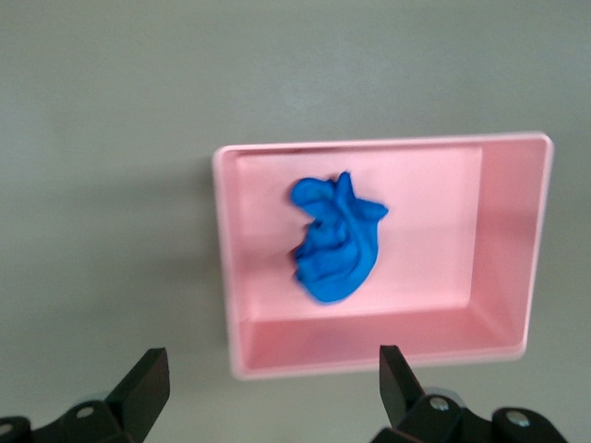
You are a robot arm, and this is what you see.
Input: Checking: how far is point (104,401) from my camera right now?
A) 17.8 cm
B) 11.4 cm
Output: B
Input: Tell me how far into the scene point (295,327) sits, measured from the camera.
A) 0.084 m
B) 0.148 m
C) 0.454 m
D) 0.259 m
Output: C
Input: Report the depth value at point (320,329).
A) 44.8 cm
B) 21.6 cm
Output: A
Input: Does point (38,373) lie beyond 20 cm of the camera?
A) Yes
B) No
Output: A
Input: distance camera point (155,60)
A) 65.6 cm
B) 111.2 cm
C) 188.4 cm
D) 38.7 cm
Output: D
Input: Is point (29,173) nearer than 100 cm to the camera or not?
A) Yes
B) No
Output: A
